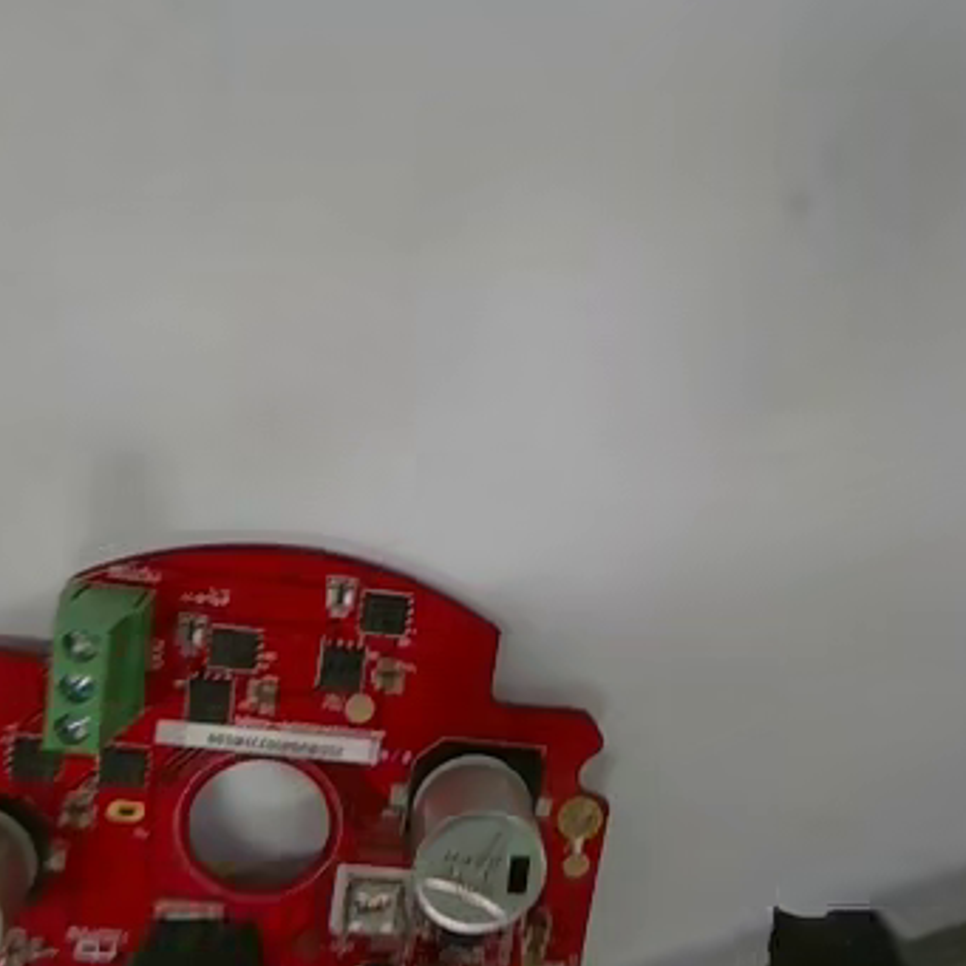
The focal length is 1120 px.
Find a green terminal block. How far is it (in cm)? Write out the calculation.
Pixel: (100, 652)
Opposite edges: (89, 755), (107, 583)
Apparent size = sqrt((107 - 89)^2 + (755 - 583)^2) = 173 px
Actual size ≈ 1.9 cm
Distance = focal length * actual size / apparent size = 1120 * 1.9 / 173 = 12.3 cm
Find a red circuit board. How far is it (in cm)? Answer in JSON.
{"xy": [106, 865], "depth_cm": 13.9}
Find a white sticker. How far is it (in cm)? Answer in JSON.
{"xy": [225, 740], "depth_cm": 13.8}
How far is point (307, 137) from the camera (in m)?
0.124
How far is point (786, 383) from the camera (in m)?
0.138
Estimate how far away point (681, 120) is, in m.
0.127
